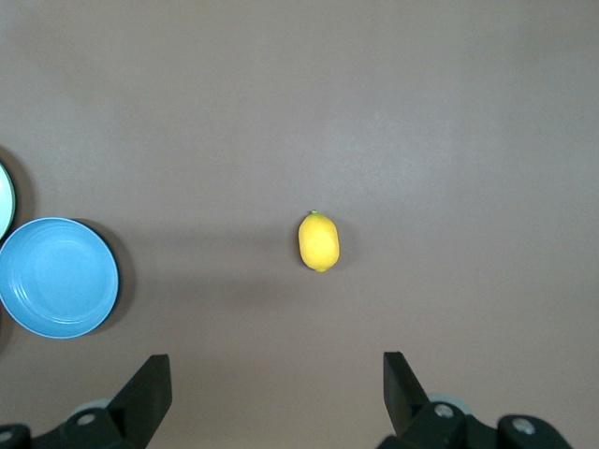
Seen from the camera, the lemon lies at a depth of 534 mm.
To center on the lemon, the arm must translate right.
